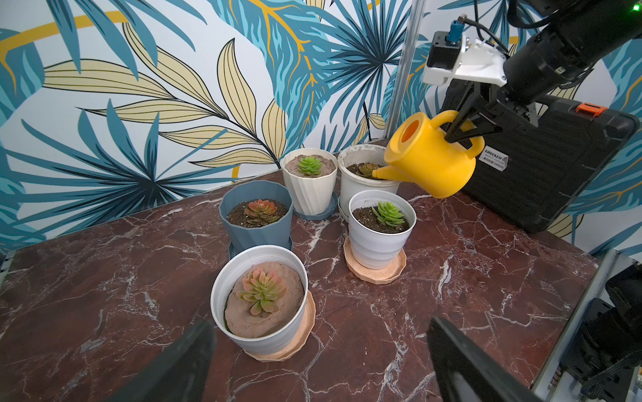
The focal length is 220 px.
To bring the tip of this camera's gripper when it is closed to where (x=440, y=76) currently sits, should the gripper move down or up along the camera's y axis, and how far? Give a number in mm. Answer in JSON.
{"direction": "up", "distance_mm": 195}

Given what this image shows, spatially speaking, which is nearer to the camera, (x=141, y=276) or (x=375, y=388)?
(x=375, y=388)

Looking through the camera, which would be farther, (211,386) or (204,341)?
(211,386)

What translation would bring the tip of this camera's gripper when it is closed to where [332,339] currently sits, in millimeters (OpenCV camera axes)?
(20, 168, 282)

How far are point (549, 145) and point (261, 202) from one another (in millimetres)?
644

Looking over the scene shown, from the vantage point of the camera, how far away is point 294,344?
362 mm

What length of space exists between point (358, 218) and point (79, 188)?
619 mm

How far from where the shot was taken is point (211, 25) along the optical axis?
49.3 centimetres

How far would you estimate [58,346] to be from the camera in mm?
348

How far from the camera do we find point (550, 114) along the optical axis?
19.15 inches

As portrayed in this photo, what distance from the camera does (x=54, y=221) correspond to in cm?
50.3

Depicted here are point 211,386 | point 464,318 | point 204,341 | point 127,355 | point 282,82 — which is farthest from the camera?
point 282,82

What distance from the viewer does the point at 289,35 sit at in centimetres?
59.3

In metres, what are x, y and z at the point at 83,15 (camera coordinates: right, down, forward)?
(-0.411, -0.298, 0.388)

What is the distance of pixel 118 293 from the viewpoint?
1.357 ft

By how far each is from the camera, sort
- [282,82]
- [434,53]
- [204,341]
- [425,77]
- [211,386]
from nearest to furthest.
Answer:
[204,341], [434,53], [425,77], [211,386], [282,82]

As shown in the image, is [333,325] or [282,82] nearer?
[333,325]

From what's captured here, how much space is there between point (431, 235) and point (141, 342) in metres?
0.616

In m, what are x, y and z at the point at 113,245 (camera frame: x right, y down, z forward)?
(-0.453, 0.093, 0.490)

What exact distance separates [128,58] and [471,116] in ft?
2.042

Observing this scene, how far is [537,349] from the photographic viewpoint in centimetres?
38.2

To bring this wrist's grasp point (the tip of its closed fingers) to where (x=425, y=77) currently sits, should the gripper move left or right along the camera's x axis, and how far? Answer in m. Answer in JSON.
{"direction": "right", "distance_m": 0.134}

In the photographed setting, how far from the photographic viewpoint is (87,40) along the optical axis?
0.405m

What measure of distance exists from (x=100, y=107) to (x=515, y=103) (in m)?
0.708

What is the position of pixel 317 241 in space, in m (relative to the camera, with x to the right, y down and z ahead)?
(-0.007, 0.091, 0.531)

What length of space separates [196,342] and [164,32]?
0.590 m

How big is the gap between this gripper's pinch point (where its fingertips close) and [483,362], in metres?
0.056
